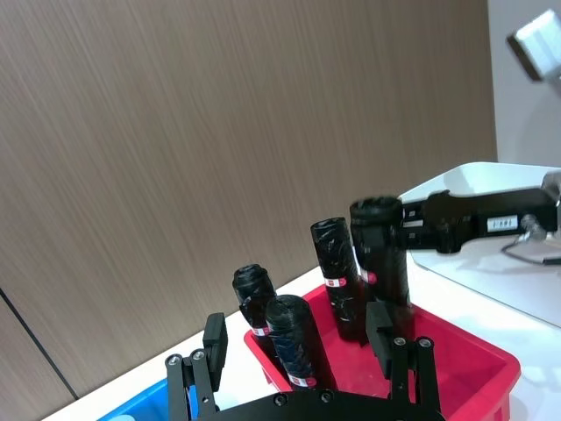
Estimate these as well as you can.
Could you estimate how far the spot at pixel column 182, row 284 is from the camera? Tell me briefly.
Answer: The spot at pixel column 182, row 284 is at a depth of 544 mm.
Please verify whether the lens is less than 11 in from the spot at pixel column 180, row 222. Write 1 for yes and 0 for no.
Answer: 0
